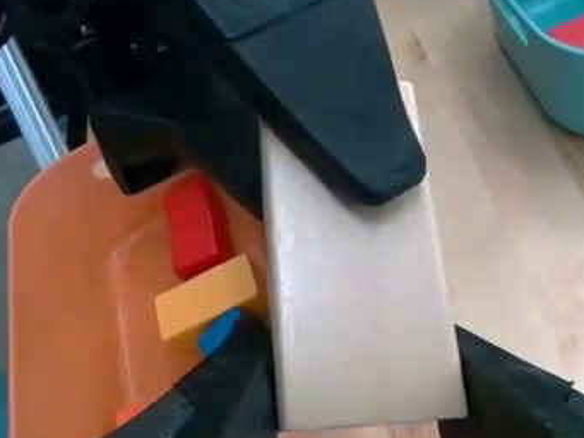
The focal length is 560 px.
What's the range from the camera to the pale block @ 357,307?
8.4 centimeters.
Estimate how far the point at 401,53 lies from the point at 226,272 in the physical scene.
20.3 centimeters.
I'd like the distance from the camera to the point at 401,53.
39.2 centimeters.
Compute the norm of the vector from the point at 427,284 to the pale block @ 357,307.
1.2 centimeters.
How far off is the point at 382,11 from the point at 358,226?
37.5 centimeters.
Depth of the point at 494,137 from the viewer?
32.8 centimeters.
